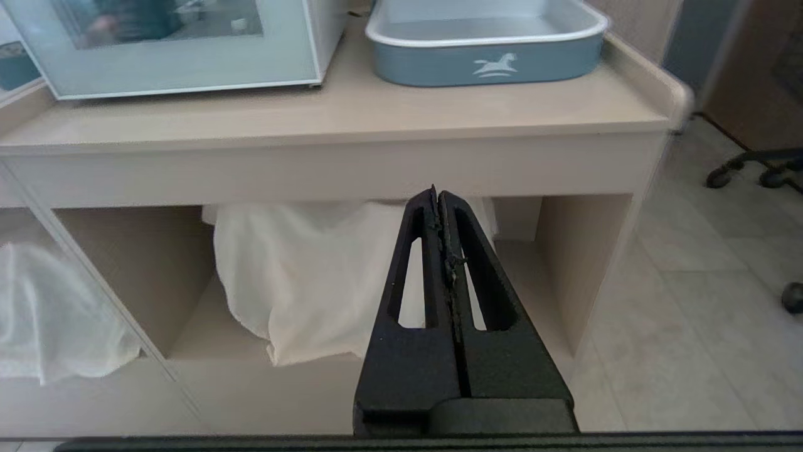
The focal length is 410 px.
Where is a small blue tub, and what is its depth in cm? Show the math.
Position in the image: (450, 43)
Edges: (374, 43), (602, 43)
Span in pixels = 602 - 374 = 228 px
Physical span ≈ 30.7 cm
Distance from the camera = focal length · physical span / span in pixels = 410 · 30.7 / 228 = 55.2 cm
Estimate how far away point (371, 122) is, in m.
0.490
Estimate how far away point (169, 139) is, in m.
0.485
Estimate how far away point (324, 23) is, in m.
0.577
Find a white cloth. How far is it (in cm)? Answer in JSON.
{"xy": [302, 253], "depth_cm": 73.2}
